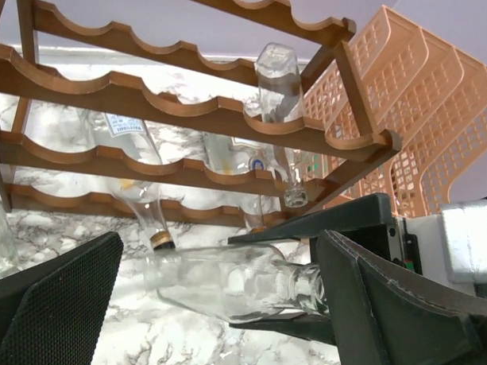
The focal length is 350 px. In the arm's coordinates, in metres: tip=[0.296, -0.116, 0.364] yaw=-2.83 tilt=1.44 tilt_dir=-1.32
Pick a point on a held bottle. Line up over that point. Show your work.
Held bottle: at (229, 277)
Where the gripper would land: (115, 349)
Offset right in the image ~ 0.044 m
Offset up in the image ~ 0.016 m
Image right, in the arm's axes = (cos(yaw), sin(yaw)) = (cos(-2.83), sin(-2.83)) = (-0.952, -0.307)
Image up, in the arm's axes = (-sin(yaw), cos(yaw)) = (0.307, -0.952)
Move = offset right * image right + offset up * image up = 0.044 * (-0.952, -0.307) + 0.016 * (0.307, -0.952) = (-0.037, -0.029) m
New position = tip + move = (0.296, -0.116) + (-0.037, -0.029) = (0.259, -0.145) m
Length of the move = sqrt((-0.037)**2 + (-0.029)**2) = 0.047 m
Lined up already (within 0.02 m)? 0.047 >= 0.02, so no
